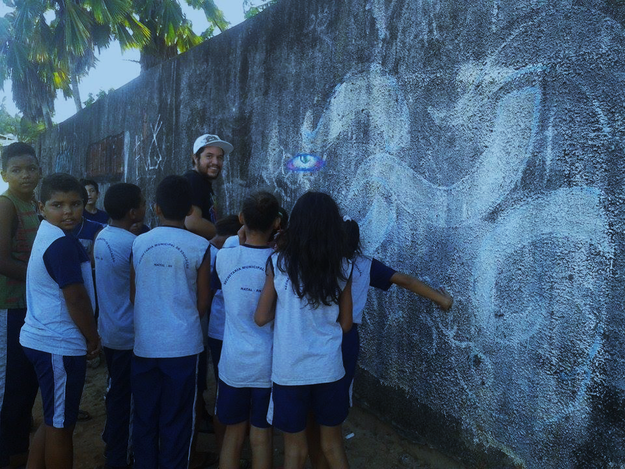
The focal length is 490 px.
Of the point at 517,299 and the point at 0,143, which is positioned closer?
the point at 517,299

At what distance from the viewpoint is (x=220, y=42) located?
4695 mm

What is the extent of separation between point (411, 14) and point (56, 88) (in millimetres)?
17045

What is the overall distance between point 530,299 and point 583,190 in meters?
0.53

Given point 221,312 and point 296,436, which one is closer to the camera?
point 296,436

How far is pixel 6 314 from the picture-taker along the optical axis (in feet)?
9.22

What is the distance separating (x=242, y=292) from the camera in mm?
2248

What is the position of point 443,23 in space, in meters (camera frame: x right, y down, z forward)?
(0.70, -1.12, 2.63)

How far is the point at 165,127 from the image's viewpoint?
568cm

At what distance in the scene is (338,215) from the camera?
218cm

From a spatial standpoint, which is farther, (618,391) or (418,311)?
(418,311)

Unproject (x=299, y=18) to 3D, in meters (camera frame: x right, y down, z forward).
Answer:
(-0.09, -1.60, 3.65)

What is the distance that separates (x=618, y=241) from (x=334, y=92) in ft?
6.59

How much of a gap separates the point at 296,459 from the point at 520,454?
1031 mm

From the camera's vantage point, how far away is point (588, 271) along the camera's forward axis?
202 centimetres

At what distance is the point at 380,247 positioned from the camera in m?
3.01

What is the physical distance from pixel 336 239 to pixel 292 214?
0.23 metres

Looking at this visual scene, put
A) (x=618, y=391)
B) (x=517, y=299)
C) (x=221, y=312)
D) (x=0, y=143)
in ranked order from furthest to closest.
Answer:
(x=0, y=143) > (x=221, y=312) > (x=517, y=299) > (x=618, y=391)

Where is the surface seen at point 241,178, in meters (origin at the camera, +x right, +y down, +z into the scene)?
(-0.62, -0.49, 4.32)

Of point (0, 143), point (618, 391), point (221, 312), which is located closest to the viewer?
point (618, 391)

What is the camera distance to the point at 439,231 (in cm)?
264

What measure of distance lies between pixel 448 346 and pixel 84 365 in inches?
72.2

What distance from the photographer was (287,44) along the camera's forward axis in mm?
3771
